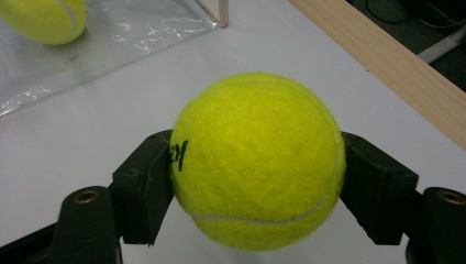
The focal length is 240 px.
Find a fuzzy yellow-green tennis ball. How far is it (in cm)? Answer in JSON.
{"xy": [257, 147], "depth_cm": 7.1}
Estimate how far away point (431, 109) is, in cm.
26.0
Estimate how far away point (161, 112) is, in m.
0.216
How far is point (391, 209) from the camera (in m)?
0.069
